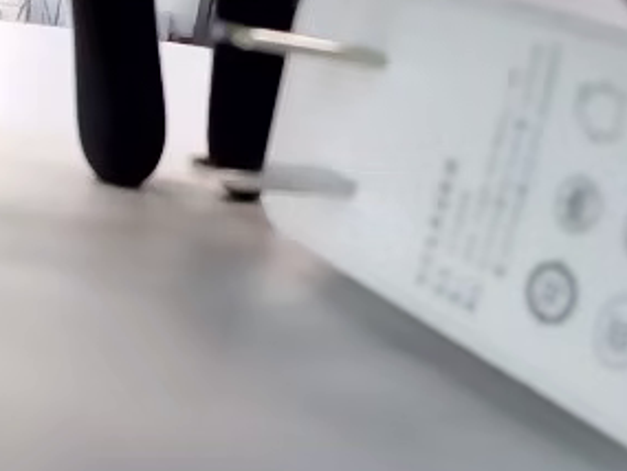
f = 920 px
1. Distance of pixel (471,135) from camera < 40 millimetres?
no
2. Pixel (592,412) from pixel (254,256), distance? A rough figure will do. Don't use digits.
forty-two millimetres
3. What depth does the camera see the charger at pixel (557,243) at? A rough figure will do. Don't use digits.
seventy-two millimetres
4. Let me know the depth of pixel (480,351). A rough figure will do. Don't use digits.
seventy-eight millimetres
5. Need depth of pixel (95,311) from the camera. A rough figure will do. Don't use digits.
seventy-four millimetres
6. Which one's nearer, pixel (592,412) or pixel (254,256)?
pixel (592,412)
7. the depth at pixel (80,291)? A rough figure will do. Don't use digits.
seventy-seven millimetres
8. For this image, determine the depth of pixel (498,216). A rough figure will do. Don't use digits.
seventy-seven millimetres
